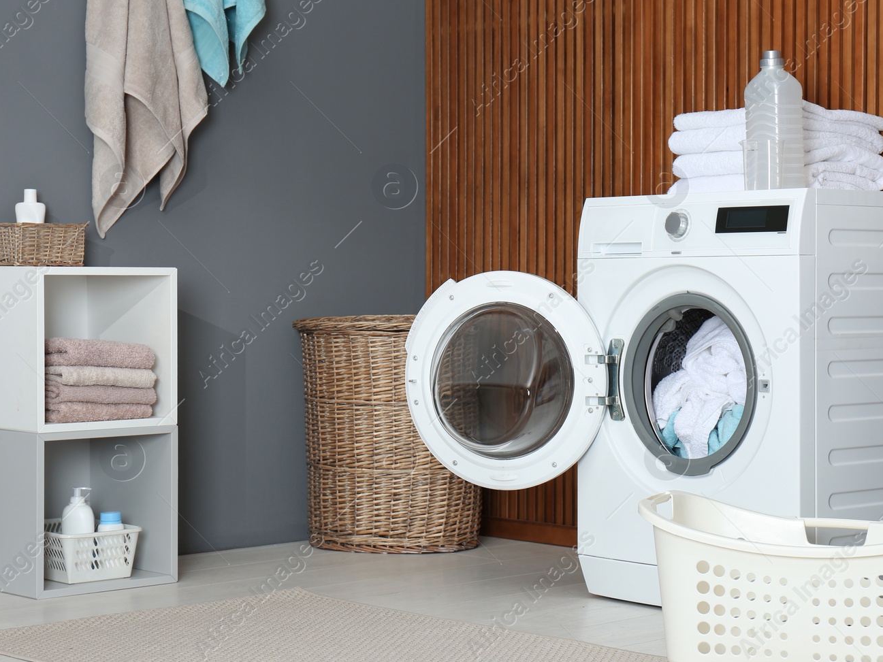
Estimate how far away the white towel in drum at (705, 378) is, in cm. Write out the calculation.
Edges: (739, 345), (667, 446)
Real span: about 28.3 cm
Apparent span = sqrt((739 - 667)^2 + (446 - 345)^2) = 124 px
Focal length: about 1200 px
Depth = focal length * real span / apparent span = 1200 * 28.3 / 124 = 273.9 cm
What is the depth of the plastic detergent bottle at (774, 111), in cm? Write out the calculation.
Edges: (768, 50), (775, 188)
Real span: about 31.4 cm
Apparent span = sqrt((775 - 768)^2 + (188 - 50)^2) = 138 px
Depth = focal length * real span / apparent span = 1200 * 31.4 / 138 = 273.0 cm
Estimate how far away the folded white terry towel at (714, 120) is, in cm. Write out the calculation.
Edges: (673, 123), (745, 116)
Real span: about 17.4 cm
Apparent span = sqrt((745 - 673)^2 + (123 - 116)^2) = 72 px
Depth = focal length * real span / apparent span = 1200 * 17.4 / 72 = 290.0 cm
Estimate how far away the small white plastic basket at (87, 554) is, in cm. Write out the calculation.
Edges: (44, 549), (134, 556)
Real span: about 23.3 cm
Apparent span = sqrt((134 - 44)^2 + (556 - 549)^2) = 90 px
Depth = focal length * real span / apparent span = 1200 * 23.3 / 90 = 310.7 cm
